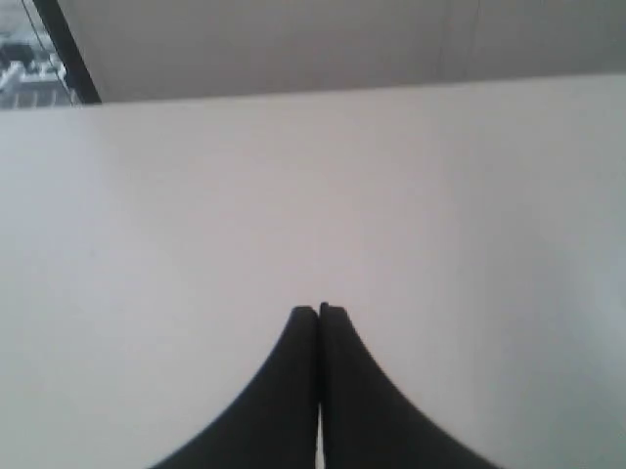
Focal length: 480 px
what is distance of pixel column 469, row 372 to the camera
(A) 38.2 cm
(B) 20.6 cm
(C) 11.1 cm
(D) 6.0 cm
A
whether pixel column 451, row 408 is farther from the viewer than pixel column 225, row 337
(A) No
(B) Yes
A
For this photo, is pixel column 350, row 178 or pixel column 488, row 288 closer to the camera?
(A) pixel column 488, row 288
(B) pixel column 350, row 178
A
